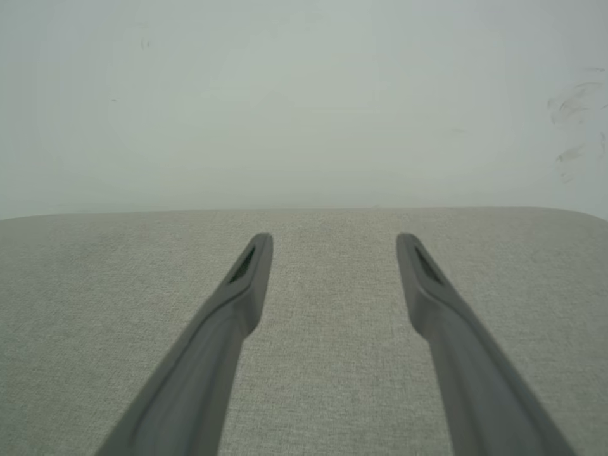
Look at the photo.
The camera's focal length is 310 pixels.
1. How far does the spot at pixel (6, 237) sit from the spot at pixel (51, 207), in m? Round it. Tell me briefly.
About 0.35 m apart.
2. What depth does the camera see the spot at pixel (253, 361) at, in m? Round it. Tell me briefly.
I'd estimate 0.25 m.
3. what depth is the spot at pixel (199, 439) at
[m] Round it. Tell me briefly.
About 0.06 m from the camera.
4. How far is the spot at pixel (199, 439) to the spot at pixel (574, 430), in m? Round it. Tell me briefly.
I get 0.25 m.
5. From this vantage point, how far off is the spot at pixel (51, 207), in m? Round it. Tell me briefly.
Looks like 0.82 m.
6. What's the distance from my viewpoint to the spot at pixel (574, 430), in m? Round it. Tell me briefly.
The depth is 0.18 m.
